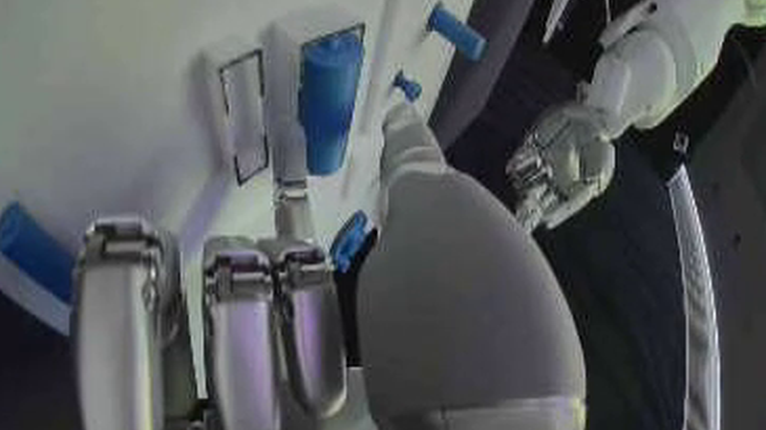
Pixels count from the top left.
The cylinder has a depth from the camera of 124 mm.
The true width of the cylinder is 25 mm.
